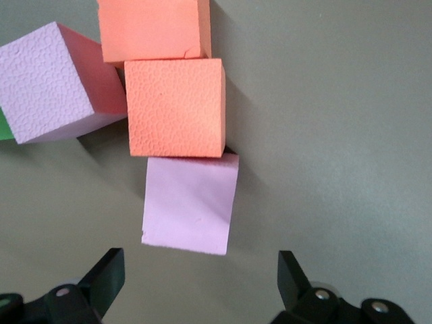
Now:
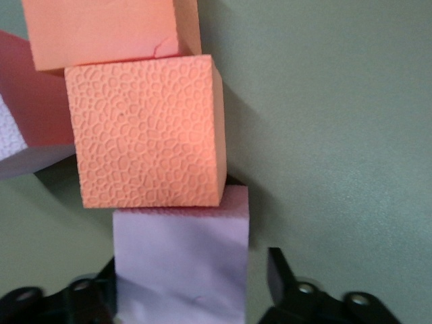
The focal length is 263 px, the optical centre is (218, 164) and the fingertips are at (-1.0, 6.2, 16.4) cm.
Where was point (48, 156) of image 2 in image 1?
[96, 122]
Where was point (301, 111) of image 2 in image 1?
[282, 99]
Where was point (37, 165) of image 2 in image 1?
[84, 130]
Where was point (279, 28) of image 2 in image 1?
[269, 37]
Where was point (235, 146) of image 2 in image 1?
[232, 124]
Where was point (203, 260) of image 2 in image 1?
[205, 193]
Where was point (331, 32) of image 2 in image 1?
[306, 43]
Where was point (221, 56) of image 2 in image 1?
[225, 56]
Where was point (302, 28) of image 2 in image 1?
[285, 39]
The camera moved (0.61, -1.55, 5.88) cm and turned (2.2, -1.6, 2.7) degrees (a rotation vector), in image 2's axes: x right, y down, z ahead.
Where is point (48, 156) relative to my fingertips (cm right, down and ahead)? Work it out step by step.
Match in image 1: (96, 122)
Lens distortion: small
Corrected for the turn = (96, 122) rotated by (-2.2, 1.6, -2.7) degrees = (104, 138)
Disparity in x = 104 − 48 = 56 px
Pixels from centre = 104 − 218 = -114 px
Depth = (focal length × move right − pixels from centre × move ahead) / disparity = (263 × 0.61 − (-114) × 5.88) / 56 = (160.43 − (-670.32)) / 56 = 830.75 / 56 = 14.8 cm
Right of the camera = (x − centre x) × depth / focal length = (48 − 218) × 14.8 / 263 = -9.6 cm
Down from the camera = (y − centre y) × depth / focal length = (156 − 164) × 14.8 / 263 = -0.5 cm
Offset = (right, down, depth) − fingertips = (-9.6, -0.5, 14.8) − (-1.0, 6.2, 16.4) = (-8.6, -6.7, -1.6) cm
Between the fingers? no
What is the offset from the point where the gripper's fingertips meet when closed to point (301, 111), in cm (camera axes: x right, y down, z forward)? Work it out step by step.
Match in image 1: (282, 99)
Lens distortion: small
Corrected for the turn = (282, 99) rotated by (-2.2, 1.6, -2.7) degrees = (286, 106)
Disparity in x = 286 − 301 = -15 px
Pixels from centre = 286 − 218 = 68 px
Depth = (focal length × move right − pixels from centre × move ahead) / disparity = (263 × 0.61 − 68 × 5.88) / (-15) = (160.43 − 399.84) / (-15) = -239.41 / (-15) = 16.0 cm
Right of the camera = (x − centre x) × depth / focal length = (301 − 218) × 16.0 / 263 = 5.0 cm
Down from the camera = (y − centre y) × depth / focal length = (111 − 164) × 16.0 / 263 = -3.2 cm
Offset = (right, down, depth) − fingertips = (5.0, -3.2, 16.0) − (-1.0, 6.2, 16.4) = (6.0, -9.4, -0.4) cm
Between the fingers? no
